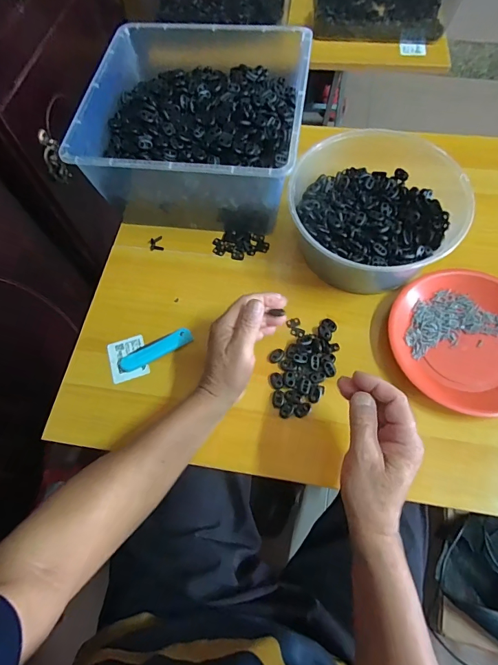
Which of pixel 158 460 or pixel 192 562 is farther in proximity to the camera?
pixel 192 562

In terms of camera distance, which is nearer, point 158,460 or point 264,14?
point 158,460

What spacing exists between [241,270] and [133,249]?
0.553ft

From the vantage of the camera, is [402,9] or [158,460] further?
[402,9]

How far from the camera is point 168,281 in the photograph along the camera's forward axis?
56.8 centimetres

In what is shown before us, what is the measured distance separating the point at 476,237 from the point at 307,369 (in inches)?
12.96

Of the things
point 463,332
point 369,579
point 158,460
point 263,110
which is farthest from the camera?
point 263,110

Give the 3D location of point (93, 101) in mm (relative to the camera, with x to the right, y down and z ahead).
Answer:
(-219, -326, 546)

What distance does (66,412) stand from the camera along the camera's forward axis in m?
0.49

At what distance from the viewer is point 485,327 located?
50.9 cm

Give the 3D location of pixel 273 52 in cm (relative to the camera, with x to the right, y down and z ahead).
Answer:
(5.1, -58.6, 81.0)

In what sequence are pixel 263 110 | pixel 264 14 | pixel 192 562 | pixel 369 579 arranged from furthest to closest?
pixel 264 14 > pixel 263 110 > pixel 192 562 > pixel 369 579

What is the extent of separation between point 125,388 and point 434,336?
0.41 metres

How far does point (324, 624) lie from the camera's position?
0.43 metres

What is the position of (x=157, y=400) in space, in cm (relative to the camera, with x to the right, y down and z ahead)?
(-11.6, 8.7, 49.4)

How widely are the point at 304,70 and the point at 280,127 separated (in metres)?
0.08

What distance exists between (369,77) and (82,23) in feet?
4.00

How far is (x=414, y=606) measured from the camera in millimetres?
314

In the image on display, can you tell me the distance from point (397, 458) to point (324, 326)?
0.22 m

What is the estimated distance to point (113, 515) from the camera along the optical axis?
1.198ft

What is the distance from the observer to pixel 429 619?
0.63 metres

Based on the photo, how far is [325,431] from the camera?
47.2 centimetres

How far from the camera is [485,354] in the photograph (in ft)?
1.64
